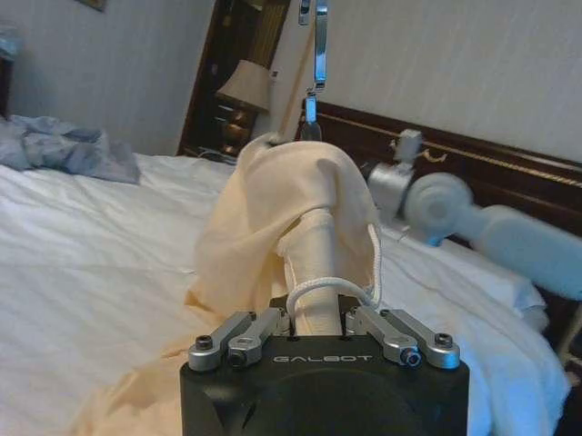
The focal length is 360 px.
**What's the distance to the spot at [519, 57] from the camera position? A rough figure will do.**
Roughly 6 ft.

**please estimate depth for the spot at [194, 56]
A rough figure will do.**
The camera is 12 ft from the spot at [194, 56].

**depth check: the spot at [387, 302] vs the spot at [267, 44], which is farther**
the spot at [267, 44]

**What distance is the spot at [220, 93] from the camera at? A rough figure will do.**
It's 9 ft away.

**Estimate the extra distance from the camera to the spot at [397, 102] compared with the spot at [139, 261]. A rough figure will do.**
Close to 5 ft.

